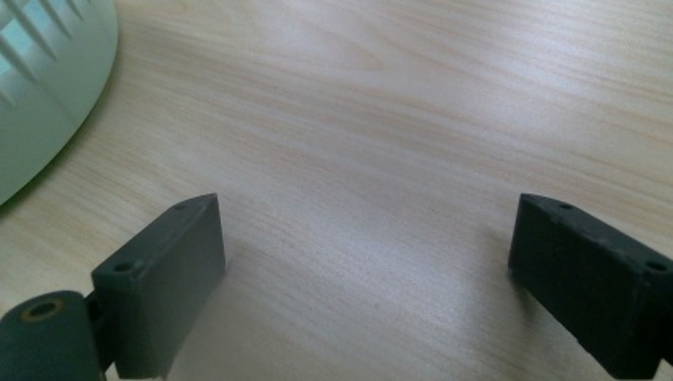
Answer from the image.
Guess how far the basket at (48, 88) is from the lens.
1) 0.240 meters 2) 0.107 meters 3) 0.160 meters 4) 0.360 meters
2
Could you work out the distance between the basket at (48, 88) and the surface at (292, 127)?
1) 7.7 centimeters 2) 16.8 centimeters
1
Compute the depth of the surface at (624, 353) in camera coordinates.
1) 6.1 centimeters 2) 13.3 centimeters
1
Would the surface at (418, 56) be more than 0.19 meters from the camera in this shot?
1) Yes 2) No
2
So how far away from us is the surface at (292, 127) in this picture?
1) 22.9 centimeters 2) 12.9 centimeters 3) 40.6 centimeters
2
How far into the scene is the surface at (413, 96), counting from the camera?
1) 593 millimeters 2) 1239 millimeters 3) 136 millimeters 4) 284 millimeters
3
